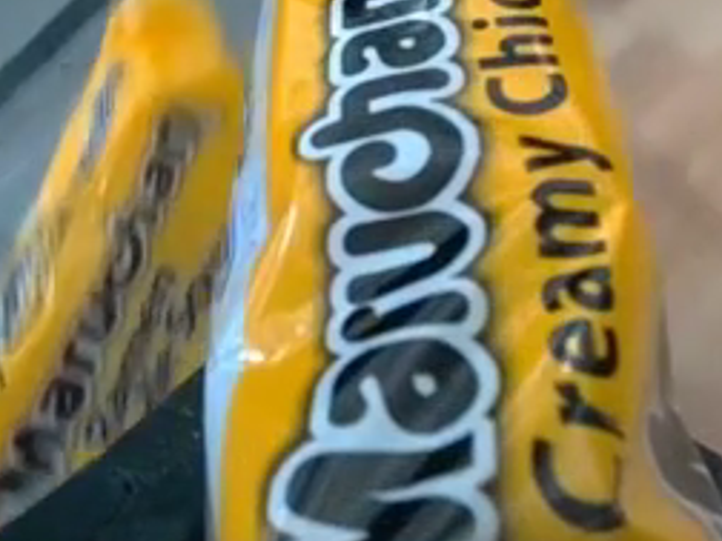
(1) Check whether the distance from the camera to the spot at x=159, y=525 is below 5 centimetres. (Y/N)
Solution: N
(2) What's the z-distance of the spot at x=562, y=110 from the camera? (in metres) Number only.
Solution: 0.080
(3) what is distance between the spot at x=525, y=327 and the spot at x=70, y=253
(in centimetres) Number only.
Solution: 11.9
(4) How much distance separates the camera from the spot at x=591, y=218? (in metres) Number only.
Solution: 0.072
